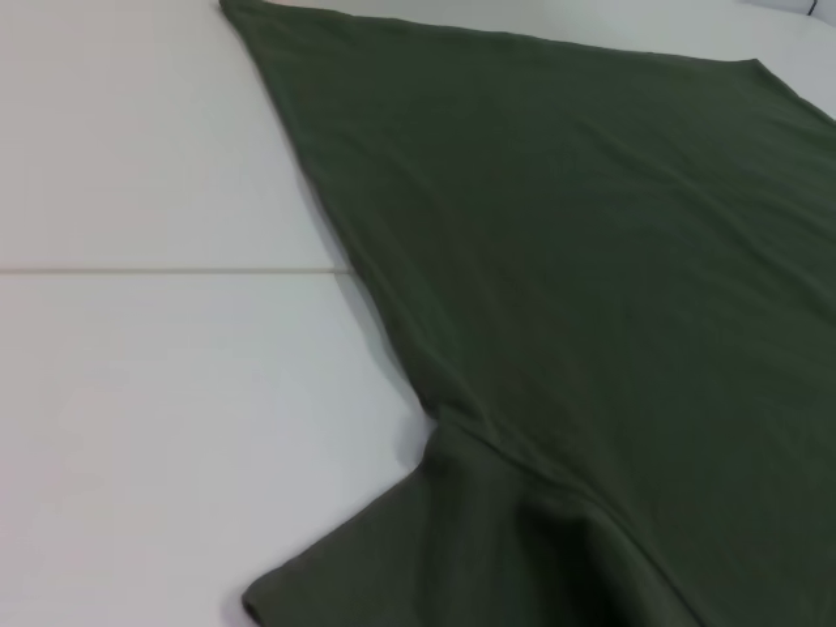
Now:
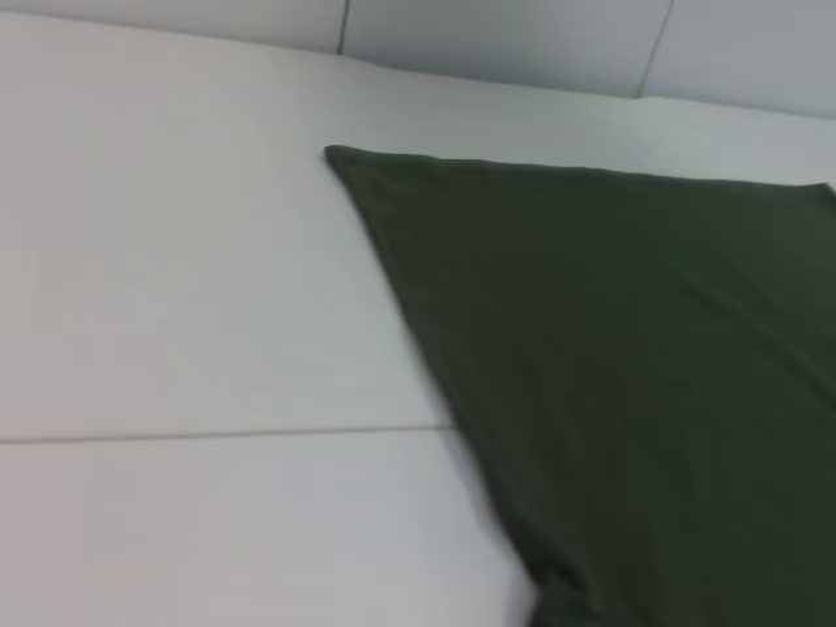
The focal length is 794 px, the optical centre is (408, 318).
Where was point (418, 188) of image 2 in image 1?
[324, 41]
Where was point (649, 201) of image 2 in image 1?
[574, 67]
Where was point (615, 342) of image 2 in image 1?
[531, 195]
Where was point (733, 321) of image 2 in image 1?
[654, 180]
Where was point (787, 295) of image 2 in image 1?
[711, 158]
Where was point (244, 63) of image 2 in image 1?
out of view
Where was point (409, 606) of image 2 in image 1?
[286, 440]
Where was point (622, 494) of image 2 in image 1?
[528, 334]
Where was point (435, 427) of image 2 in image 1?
[331, 271]
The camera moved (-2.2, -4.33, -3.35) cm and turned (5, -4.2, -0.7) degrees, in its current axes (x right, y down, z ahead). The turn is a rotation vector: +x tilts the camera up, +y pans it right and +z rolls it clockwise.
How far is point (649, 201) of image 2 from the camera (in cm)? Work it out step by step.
In image 1: (574, 67)
Lens distortion: small
Without the rotation = (574, 67) rotated by (-5, 4.2, 0.7) degrees = (634, 140)
Disparity in y = 140 − 201 = -61 px
Pixels from centre = 140 − 318 = -178 px
Depth = (focal length × move down − pixels from centre × move ahead) / disparity = (794 × (-4.33) − (-178) × (-3.35)) / (-61) = (-3438.02 − 596.3) / (-61) = -4034.32 / (-61) = 66.1 cm
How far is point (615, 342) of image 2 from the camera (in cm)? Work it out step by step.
In image 1: (531, 195)
Lens distortion: small
Without the rotation = (531, 195) rotated by (-5, 4.2, 0.7) degrees = (591, 266)
Disparity in y = 266 − 342 = -76 px
Pixels from centre = 266 − 318 = -52 px
Depth = (focal length × move down − pixels from centre × move ahead) / disparity = (794 × (-4.33) − (-52) × (-3.35)) / (-76) = (-3438.02 − 174.2) / (-76) = -3612.22 / (-76) = 47.5 cm
